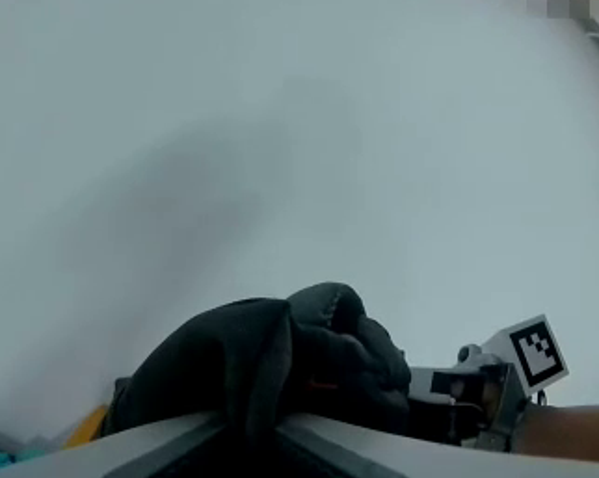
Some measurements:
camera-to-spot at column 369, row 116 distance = 674 millimeters
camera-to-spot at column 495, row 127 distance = 765 millimeters
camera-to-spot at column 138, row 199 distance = 548 millimeters
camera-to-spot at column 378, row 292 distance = 680 millimeters
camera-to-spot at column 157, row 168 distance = 558 millimeters
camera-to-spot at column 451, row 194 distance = 728 millimeters
